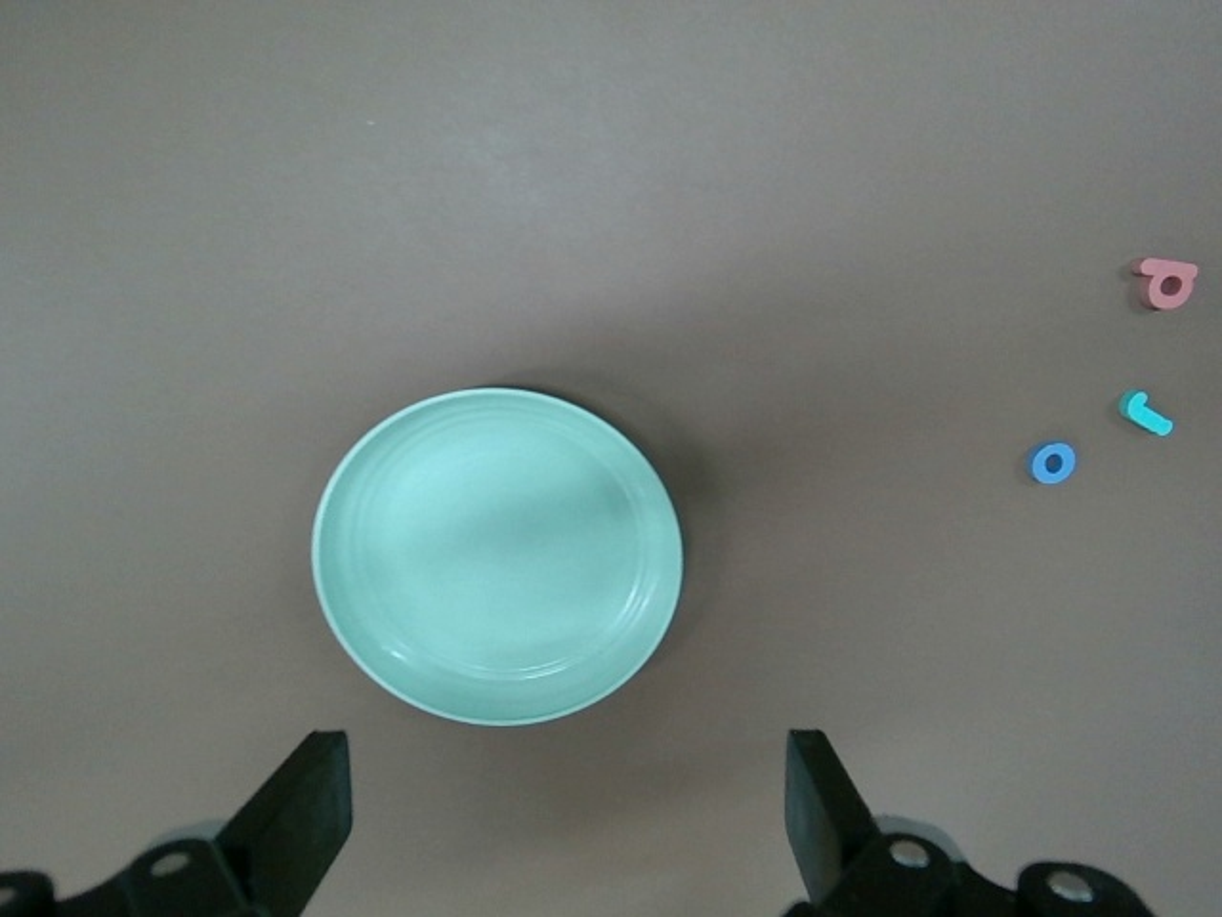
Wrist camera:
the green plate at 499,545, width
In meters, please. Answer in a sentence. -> My estimate is 0.197 m.
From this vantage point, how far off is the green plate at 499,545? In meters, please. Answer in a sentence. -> The green plate at 499,545 sits about 0.420 m away.
